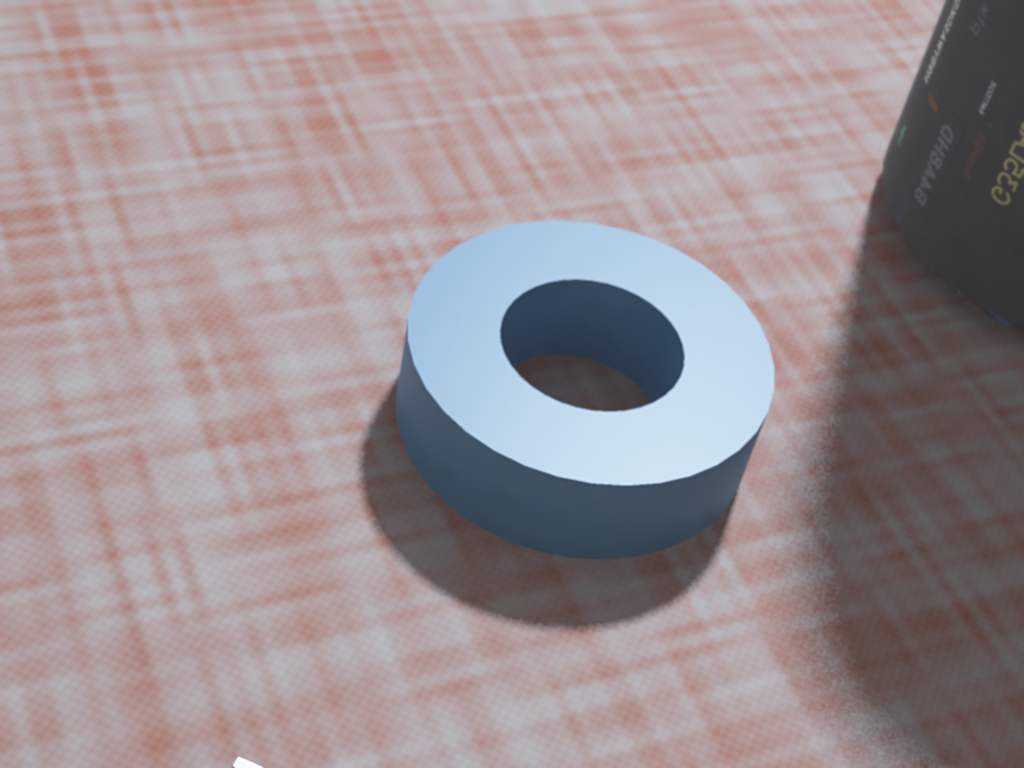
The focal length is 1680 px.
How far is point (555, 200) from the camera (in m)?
0.340
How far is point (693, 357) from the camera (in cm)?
28.6
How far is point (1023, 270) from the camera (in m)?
0.318
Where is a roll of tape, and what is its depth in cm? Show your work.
Position in the image: (561, 451)
Opposite edges: (402, 354), (761, 426)
Size in pixels = sqrt((761 - 402)^2 + (426 - 354)^2) = 366 px
Physical size: about 6.1 cm
Depth = focal length * physical size / size in pixels = 1680 * 6.1 / 366 = 28.0 cm
